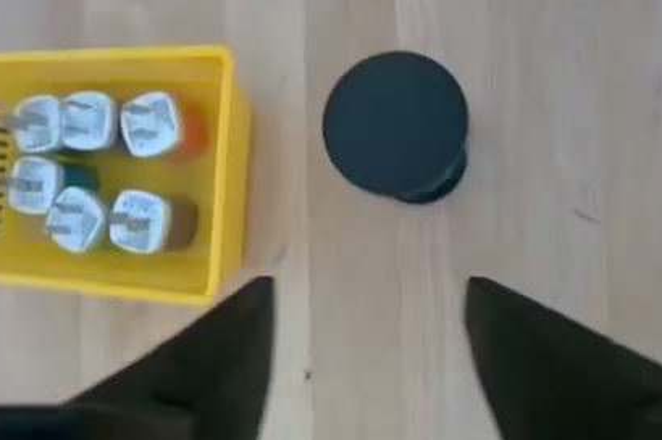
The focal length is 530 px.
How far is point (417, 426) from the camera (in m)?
0.248
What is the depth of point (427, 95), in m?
0.151
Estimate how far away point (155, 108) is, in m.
0.244
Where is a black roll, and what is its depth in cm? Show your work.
Location: (394, 128)
Edge pixels: (392, 198), (399, 50)
Size in the image = sqrt((399 - 392)^2 + (198 - 50)^2) = 148 px
True size ≈ 4.4 cm
Distance from the camera = focal length * true size / size in the image = 530 * 4.4 / 148 = 15.8 cm
